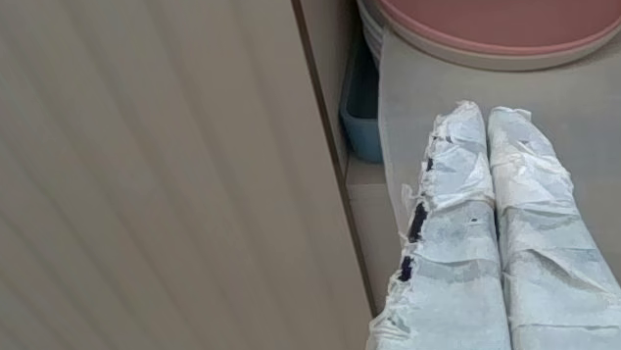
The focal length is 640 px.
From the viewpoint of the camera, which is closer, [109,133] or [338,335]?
[109,133]

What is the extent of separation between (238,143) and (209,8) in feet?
0.30

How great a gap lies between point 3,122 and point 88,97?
0.06 metres

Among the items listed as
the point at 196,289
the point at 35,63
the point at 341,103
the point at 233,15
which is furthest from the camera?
the point at 196,289

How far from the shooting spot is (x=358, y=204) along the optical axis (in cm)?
44.5

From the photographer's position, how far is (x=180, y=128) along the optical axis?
390mm

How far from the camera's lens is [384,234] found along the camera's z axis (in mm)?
464

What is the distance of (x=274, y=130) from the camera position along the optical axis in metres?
0.38

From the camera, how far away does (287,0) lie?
1.037ft

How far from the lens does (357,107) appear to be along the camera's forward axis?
0.43m

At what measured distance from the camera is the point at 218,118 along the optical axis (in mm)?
380

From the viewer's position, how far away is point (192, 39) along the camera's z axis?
0.34 meters

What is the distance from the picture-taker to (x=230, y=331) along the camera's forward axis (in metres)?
0.55

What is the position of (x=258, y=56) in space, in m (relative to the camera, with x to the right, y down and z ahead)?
(-0.026, -0.062, 0.343)

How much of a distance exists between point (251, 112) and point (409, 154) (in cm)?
10.6

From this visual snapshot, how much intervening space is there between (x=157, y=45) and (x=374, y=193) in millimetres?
169

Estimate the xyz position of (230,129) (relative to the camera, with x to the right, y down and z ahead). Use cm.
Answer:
(-4.4, -2.6, 38.5)

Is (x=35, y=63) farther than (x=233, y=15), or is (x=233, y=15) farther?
(x=35, y=63)

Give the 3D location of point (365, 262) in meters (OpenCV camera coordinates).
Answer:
(0.044, 0.067, 0.493)

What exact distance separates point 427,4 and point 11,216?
319 millimetres

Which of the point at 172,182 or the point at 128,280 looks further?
the point at 128,280

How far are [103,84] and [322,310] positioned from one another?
0.24m

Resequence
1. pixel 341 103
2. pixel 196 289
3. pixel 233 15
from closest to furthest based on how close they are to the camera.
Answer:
pixel 233 15
pixel 341 103
pixel 196 289
